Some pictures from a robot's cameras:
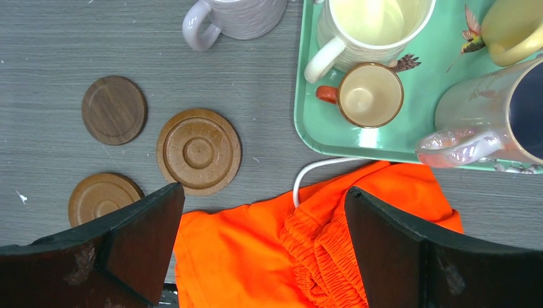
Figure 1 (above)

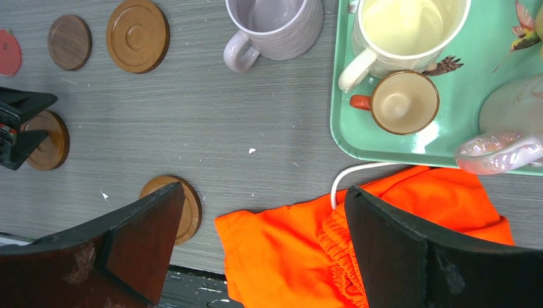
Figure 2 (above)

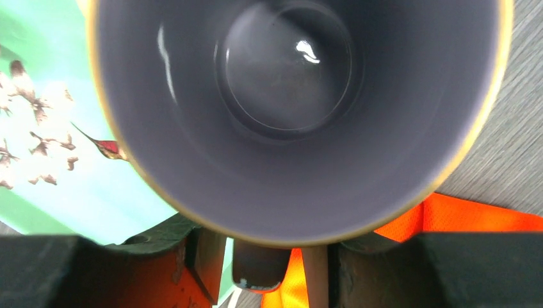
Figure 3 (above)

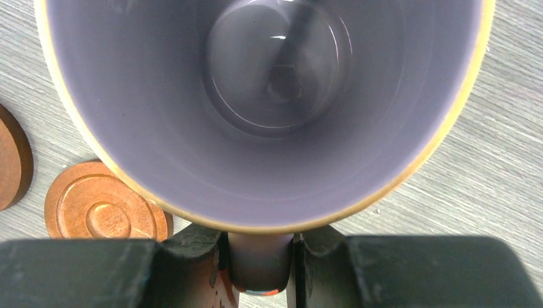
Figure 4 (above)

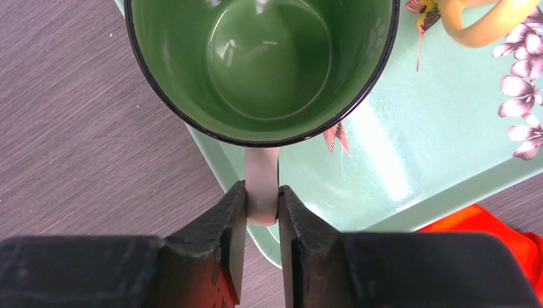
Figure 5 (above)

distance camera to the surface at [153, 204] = 24 centimeters.
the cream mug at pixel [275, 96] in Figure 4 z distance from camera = 17 centimeters.
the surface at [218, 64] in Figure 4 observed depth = 17 centimeters.
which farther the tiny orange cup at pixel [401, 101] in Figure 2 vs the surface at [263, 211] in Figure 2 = The surface at [263, 211] in Figure 2.
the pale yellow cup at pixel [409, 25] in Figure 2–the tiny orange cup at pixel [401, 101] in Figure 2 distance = 9 centimeters.
